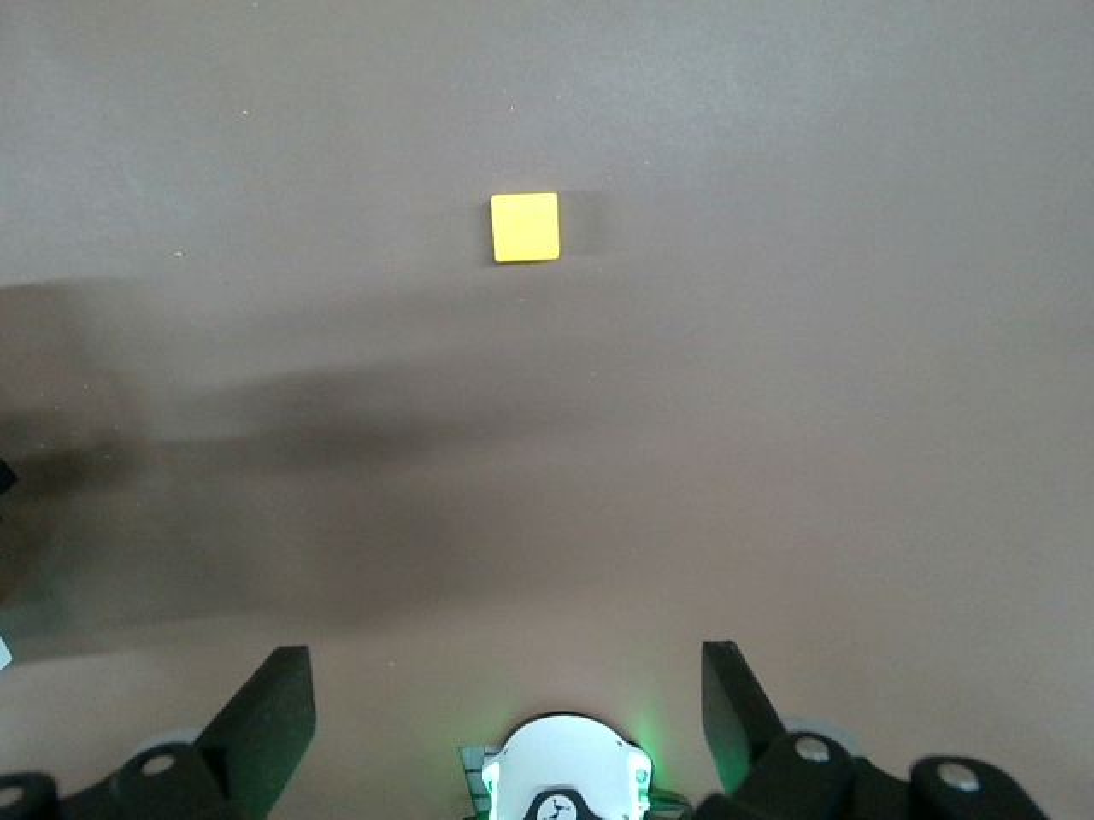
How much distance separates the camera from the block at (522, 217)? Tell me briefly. About 19.4in from the camera.
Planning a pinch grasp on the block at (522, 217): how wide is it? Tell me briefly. roughly 1.9in
